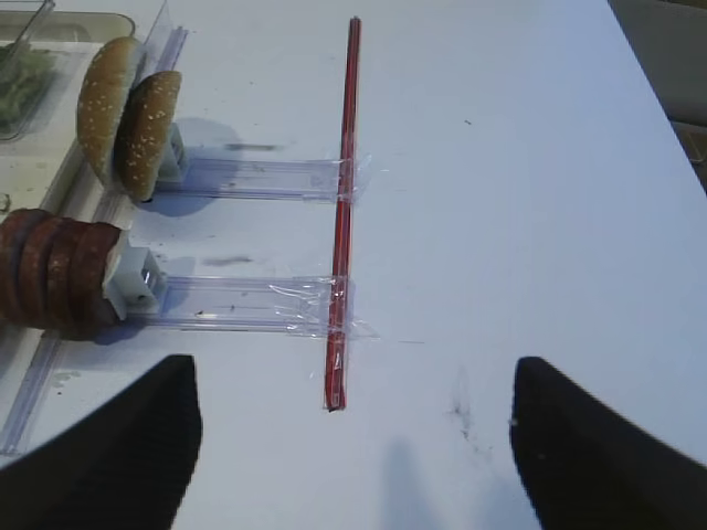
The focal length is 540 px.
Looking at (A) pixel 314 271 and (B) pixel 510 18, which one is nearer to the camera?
(A) pixel 314 271

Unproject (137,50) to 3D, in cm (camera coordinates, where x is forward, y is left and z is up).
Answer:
(32.5, 13.1, 11.9)

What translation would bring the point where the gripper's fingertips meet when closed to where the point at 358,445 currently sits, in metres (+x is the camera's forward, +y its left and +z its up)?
(0.147, -0.001, -0.064)

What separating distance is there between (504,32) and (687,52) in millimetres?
613

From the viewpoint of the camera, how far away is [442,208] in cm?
35.9

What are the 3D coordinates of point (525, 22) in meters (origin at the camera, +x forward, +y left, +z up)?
(0.504, -0.156, 0.210)

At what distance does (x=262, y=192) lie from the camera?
0.368m

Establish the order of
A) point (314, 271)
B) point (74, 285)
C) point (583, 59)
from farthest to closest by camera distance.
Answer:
point (583, 59) → point (314, 271) → point (74, 285)

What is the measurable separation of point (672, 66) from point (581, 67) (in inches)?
23.71

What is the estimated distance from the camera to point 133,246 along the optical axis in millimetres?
307

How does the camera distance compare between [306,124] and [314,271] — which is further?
[306,124]

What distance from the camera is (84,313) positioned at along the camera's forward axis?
10.57 inches

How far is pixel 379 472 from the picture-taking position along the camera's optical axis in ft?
0.849

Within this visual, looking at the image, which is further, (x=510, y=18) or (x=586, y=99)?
(x=510, y=18)

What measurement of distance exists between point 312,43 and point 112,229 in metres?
0.277

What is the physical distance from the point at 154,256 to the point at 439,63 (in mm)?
297

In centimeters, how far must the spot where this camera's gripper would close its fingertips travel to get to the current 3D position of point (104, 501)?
5.5

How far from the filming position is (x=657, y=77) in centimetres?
93.7

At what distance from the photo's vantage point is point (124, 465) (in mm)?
85

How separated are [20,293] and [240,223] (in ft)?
0.431

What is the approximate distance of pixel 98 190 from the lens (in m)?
0.364

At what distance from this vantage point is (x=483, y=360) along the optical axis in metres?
0.294

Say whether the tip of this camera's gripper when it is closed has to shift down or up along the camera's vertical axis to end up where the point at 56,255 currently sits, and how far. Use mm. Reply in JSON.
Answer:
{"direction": "up", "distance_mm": 30}

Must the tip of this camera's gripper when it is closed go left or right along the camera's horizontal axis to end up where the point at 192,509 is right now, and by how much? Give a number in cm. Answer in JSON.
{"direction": "left", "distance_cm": 7.5}

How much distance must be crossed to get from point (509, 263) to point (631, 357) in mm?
83

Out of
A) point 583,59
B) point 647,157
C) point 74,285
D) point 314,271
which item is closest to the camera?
point 74,285

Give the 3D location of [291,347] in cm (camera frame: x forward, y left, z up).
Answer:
(29.8, 3.6, -5.5)
